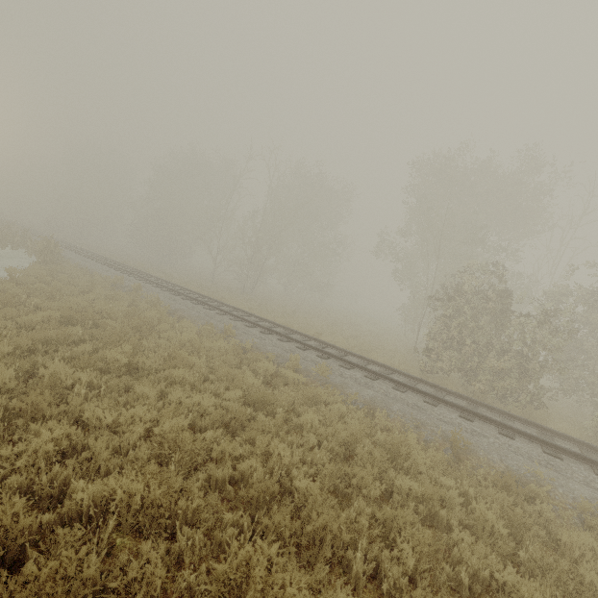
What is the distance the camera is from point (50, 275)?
15491 millimetres

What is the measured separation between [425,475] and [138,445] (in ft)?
17.5

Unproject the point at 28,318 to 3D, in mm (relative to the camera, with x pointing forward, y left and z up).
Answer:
(8448, 7383, -542)

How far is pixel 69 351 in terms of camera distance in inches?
289

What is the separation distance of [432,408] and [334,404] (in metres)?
3.27

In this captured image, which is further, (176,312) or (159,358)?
(176,312)

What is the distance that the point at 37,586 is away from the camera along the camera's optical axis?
8.50 feet

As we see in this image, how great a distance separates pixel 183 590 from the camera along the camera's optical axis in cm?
318

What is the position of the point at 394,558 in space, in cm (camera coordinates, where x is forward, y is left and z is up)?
(403, -126, -340)

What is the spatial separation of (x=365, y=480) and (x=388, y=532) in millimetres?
757

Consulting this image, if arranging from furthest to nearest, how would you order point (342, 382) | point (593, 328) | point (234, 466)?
1. point (593, 328)
2. point (342, 382)
3. point (234, 466)

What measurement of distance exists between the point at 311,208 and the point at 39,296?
102 feet

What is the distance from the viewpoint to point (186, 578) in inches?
127

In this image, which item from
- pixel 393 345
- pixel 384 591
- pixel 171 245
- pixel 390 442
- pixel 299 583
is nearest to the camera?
pixel 299 583

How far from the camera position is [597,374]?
1298 centimetres

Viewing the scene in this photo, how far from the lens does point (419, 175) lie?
25.3m

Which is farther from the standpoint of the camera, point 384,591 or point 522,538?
point 522,538

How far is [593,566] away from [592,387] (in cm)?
1249

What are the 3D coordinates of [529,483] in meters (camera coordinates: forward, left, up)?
(6.59, -4.96, -3.97)

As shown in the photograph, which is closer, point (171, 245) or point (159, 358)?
point (159, 358)

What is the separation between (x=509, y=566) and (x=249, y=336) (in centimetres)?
1009

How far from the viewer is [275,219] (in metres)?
29.6
